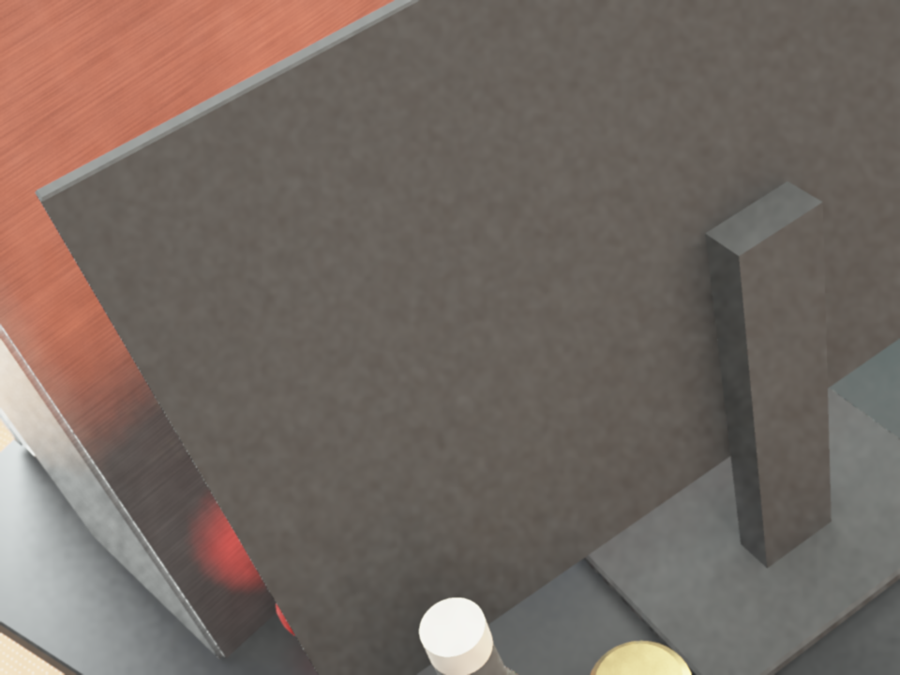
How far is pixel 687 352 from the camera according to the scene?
26.39 inches

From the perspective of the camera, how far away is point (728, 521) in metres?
0.822

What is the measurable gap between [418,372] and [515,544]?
155 mm

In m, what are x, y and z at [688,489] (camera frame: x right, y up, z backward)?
(0.164, -0.105, -0.847)

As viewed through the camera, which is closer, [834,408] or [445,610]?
[445,610]

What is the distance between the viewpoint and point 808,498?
77.1 centimetres

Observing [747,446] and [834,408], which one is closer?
[747,446]

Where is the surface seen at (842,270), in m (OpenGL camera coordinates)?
(0.225, 0.039, -0.708)

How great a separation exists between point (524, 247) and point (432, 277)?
4.9cm

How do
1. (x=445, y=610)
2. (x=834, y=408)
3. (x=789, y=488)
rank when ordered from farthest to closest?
(x=834, y=408) → (x=789, y=488) → (x=445, y=610)

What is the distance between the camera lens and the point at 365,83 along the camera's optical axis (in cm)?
47.1

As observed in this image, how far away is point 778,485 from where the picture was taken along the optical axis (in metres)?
0.743

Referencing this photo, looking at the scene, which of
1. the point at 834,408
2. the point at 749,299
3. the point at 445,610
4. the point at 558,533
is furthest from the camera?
the point at 834,408

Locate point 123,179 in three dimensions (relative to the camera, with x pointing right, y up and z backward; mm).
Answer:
(-116, 56, -438)

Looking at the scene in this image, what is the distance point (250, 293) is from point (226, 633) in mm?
415

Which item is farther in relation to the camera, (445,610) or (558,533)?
(558,533)

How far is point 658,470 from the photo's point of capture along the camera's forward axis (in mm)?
714

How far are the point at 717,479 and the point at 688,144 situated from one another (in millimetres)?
331

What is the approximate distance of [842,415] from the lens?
0.862 m

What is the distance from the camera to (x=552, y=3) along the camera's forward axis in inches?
19.64

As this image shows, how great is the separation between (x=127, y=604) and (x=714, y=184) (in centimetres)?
54.2

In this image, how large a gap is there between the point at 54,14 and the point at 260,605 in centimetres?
43.5

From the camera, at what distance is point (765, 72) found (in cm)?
58.8
